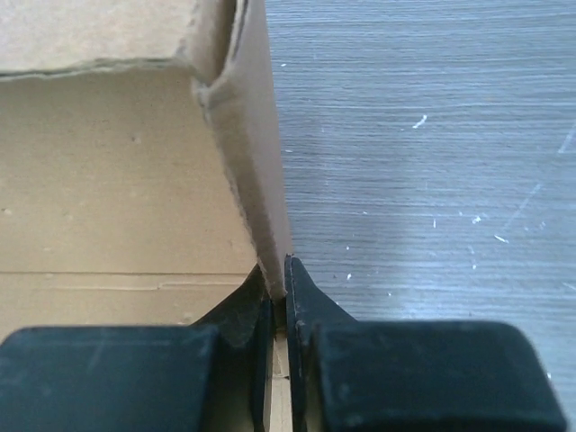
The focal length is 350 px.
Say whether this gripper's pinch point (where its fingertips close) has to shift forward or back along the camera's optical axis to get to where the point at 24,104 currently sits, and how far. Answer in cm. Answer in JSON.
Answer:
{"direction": "back", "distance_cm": 1.8}

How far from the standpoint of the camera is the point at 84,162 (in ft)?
0.494

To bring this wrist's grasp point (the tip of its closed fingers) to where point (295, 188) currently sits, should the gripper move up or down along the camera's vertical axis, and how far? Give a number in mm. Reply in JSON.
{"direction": "up", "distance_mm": 39}

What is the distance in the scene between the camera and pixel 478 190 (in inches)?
8.74

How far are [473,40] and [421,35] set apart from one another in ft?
0.115

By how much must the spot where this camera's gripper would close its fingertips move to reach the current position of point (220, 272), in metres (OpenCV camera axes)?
(-0.036, 0.014, 0.066)

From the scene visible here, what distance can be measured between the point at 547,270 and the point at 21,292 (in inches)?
13.02

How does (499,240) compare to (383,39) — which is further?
(383,39)

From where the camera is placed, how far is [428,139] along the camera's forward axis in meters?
0.231

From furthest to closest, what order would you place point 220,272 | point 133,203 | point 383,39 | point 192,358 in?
point 383,39, point 220,272, point 133,203, point 192,358

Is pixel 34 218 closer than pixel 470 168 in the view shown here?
Yes

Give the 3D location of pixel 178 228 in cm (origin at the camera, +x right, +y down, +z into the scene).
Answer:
(-5.4, 0.4, 18.4)

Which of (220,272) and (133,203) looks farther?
(220,272)

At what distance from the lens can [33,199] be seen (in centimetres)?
17.1

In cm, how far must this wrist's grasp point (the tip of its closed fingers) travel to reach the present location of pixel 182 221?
6.1

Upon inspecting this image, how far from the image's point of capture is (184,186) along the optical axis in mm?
161

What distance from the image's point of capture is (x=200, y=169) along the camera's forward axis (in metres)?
0.153

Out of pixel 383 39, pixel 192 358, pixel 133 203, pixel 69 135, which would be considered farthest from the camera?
pixel 383 39

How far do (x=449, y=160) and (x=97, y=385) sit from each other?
23.8 centimetres

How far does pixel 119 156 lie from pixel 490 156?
217mm

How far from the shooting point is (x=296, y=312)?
0.087 metres

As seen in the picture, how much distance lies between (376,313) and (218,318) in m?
0.153

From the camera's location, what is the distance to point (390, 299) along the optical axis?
0.215 m

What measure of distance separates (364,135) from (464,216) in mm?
82

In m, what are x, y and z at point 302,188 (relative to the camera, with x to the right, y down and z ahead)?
(0.013, -0.021, 0.232)

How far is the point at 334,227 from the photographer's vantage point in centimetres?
22.6

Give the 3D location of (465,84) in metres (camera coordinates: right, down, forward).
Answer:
(0.122, -0.091, 0.235)
